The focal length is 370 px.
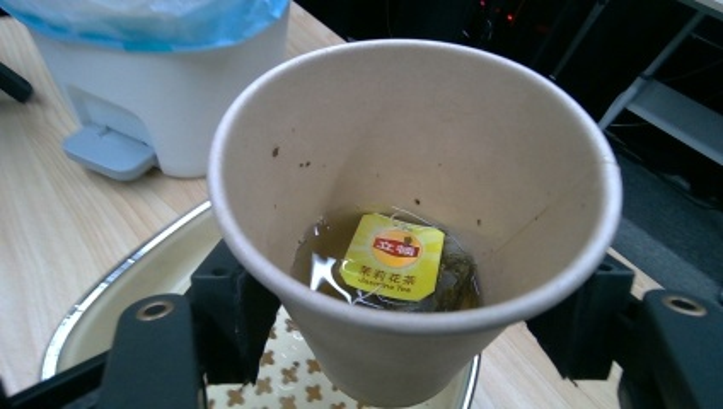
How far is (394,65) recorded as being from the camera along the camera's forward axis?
9.0 centimetres

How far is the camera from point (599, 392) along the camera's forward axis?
0.294m

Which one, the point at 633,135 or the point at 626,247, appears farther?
the point at 633,135

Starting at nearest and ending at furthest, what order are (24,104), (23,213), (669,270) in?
(23,213) < (24,104) < (669,270)

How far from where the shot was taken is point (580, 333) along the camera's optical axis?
2.84 inches

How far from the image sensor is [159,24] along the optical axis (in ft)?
0.717

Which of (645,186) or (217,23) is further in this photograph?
(645,186)

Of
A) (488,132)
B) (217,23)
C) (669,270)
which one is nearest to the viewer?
(488,132)

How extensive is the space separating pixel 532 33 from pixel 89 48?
6.869ft

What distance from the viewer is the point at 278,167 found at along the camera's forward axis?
0.089m

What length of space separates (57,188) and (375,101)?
1.094 ft

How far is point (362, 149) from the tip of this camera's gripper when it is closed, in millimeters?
25

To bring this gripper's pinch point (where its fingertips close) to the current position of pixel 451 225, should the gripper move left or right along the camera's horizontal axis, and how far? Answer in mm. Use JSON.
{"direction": "right", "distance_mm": 23}

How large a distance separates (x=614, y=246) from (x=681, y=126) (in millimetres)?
590

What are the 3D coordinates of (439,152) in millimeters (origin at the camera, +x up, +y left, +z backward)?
(15, -23, -111)

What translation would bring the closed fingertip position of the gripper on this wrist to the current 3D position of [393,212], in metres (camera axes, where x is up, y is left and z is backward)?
(0.004, -0.003, -0.029)

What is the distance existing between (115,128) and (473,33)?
1843 millimetres

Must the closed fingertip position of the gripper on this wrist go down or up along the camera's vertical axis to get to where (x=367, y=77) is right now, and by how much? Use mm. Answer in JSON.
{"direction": "up", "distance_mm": 38}

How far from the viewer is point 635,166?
1.827 meters

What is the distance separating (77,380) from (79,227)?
0.288 meters

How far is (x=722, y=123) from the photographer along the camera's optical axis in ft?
4.774

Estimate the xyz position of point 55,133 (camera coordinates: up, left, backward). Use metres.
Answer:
(0.066, 0.286, -0.344)

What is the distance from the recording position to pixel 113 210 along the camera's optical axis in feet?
1.003

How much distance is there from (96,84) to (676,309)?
1.123 ft

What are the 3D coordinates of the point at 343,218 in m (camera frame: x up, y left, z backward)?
(-0.005, 0.006, -0.134)

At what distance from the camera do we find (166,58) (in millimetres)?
246

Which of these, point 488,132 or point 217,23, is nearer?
point 488,132
